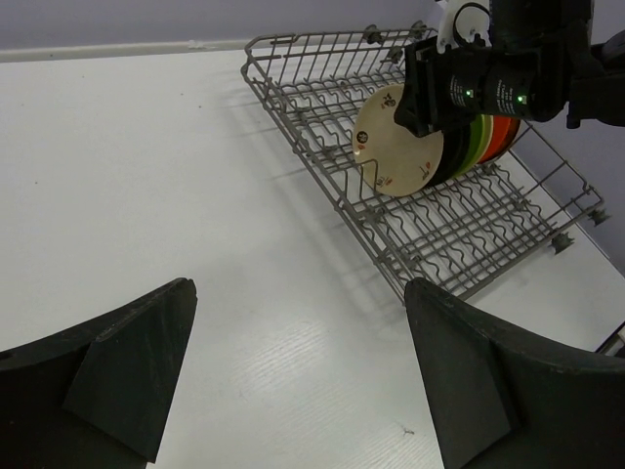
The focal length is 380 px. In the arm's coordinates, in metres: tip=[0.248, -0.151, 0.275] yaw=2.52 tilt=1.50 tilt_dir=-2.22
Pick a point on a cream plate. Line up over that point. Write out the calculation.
Cream plate: pixel (406, 158)
Where the gripper would land: (226, 411)
Offset right in the picture: about 0.197 m
Offset up in the picture: about 0.318 m
Picture right, in the arm's axes = (cos(yaw), sin(yaw)) = (cos(2.52), sin(2.52)) = (-0.813, 0.582)
Picture up, in the arm's axes = (-sin(yaw), cos(yaw)) = (-0.582, -0.813)
Move = offset right * picture right + offset up * picture up = 0.197 * (-0.813, 0.582) + 0.318 * (-0.582, -0.813) = (-0.345, -0.144) m
Goal = tip + move = (0.248, -0.151) + (-0.345, -0.144) = (-0.097, -0.295) m
Distance to move = sqrt((-0.345)^2 + (-0.144)^2) = 0.374 m
Lined up before the move (within 0.02 m)? 0.374 >= 0.02, so no
